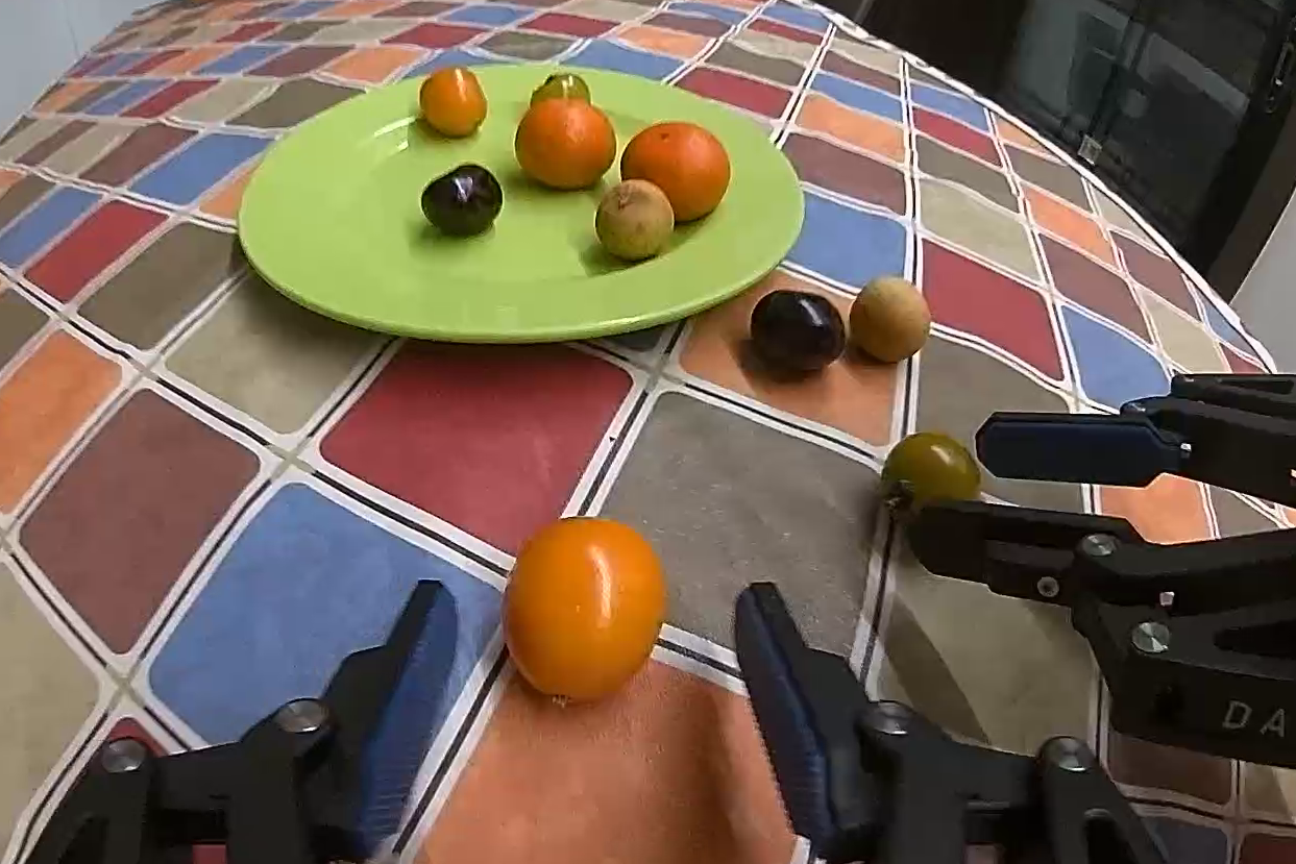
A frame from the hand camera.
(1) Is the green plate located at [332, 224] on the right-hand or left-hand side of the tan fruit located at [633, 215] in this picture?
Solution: left
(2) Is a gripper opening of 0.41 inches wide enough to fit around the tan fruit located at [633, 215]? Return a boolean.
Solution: false
